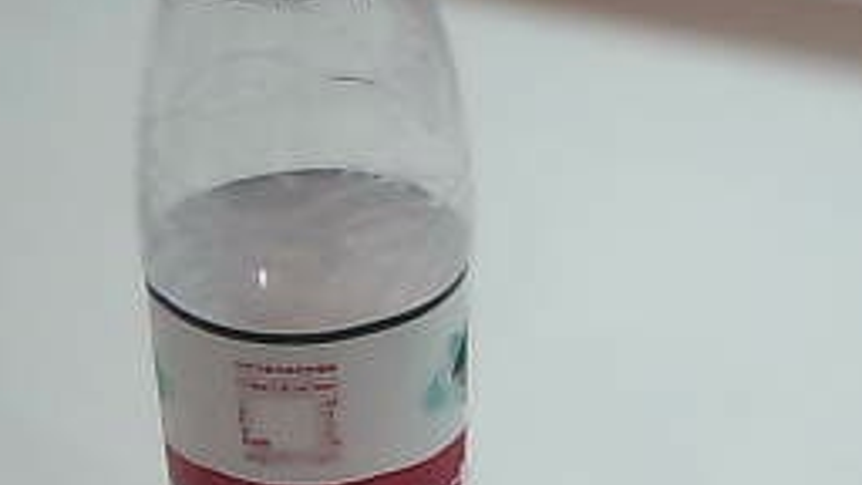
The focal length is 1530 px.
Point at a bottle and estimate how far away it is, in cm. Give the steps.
Pixel: (301, 119)
Endpoints: (146, 262), (466, 262)
Span in the image = 466 − 146 = 320 px
Real span ≈ 6.2 cm
Depth = focal length × real span / span in the image = 1530 × 6.2 / 320 = 29.6 cm
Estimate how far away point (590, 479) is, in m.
0.46
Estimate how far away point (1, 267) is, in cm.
52.5
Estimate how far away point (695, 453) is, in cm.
47.3
